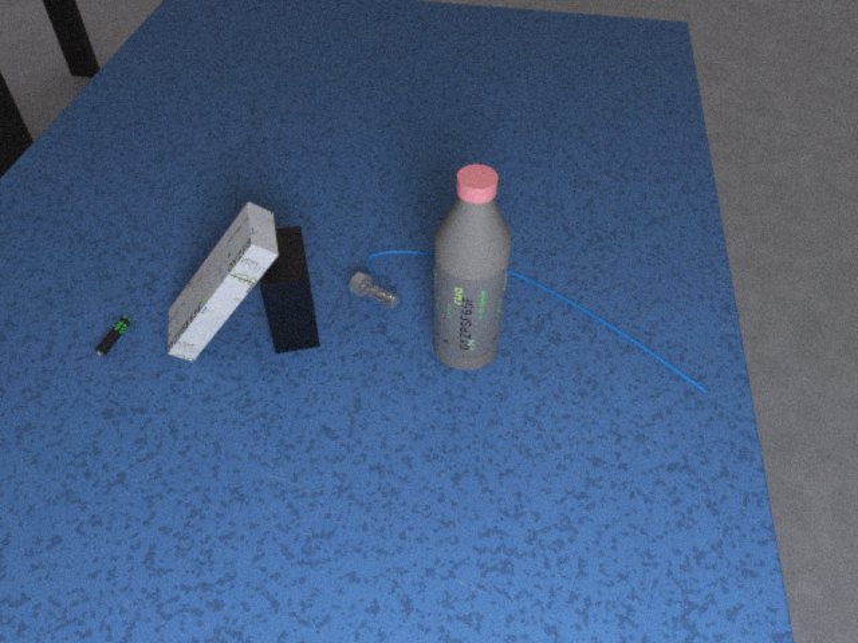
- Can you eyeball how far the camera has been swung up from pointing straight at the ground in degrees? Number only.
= 42
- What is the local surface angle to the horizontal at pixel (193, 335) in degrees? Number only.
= 89
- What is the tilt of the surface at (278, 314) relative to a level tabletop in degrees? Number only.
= 90
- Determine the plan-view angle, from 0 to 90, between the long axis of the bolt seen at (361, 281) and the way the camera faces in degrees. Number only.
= 56
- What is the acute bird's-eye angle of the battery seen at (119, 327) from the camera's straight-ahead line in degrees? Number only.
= 16
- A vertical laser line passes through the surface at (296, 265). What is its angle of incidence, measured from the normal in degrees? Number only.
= 0
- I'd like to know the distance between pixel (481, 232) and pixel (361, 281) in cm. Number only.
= 19
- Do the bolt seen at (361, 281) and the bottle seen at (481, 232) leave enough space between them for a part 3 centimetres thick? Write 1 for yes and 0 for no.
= 1
